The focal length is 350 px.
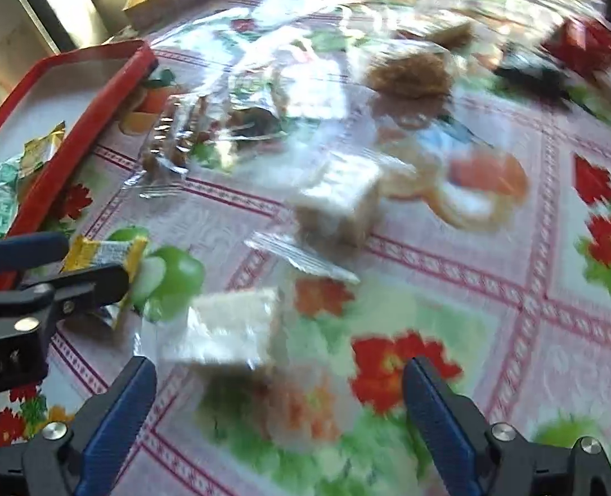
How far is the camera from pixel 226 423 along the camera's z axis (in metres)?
0.118

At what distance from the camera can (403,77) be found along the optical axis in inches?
7.53

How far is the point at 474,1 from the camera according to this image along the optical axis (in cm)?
29.5

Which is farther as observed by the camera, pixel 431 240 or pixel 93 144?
pixel 93 144

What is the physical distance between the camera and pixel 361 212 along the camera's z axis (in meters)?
0.143

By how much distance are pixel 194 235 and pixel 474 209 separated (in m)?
0.141

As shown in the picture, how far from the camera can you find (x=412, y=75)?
0.189 meters

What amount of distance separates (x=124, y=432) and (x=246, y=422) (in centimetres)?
5.3

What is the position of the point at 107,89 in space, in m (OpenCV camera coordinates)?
(-0.143, -0.121, 0.207)

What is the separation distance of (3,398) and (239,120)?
23.6 cm

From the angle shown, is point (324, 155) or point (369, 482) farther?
point (324, 155)

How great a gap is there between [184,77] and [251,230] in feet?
0.614

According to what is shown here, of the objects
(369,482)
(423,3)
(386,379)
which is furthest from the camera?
(423,3)

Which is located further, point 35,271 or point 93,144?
point 93,144

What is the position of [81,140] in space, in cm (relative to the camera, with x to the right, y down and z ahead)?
(-15.7, -8.0, 20.1)

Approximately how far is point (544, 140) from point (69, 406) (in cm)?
30.1

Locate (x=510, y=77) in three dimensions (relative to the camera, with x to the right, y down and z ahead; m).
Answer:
(0.146, -0.121, 0.191)

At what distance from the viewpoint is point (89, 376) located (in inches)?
5.49

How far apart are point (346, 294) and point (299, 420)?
0.176 feet

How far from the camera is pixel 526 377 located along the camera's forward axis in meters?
0.104

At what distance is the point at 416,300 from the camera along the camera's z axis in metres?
0.132

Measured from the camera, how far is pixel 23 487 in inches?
1.76

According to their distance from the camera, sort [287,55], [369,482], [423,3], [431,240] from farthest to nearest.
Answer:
[423,3]
[287,55]
[431,240]
[369,482]
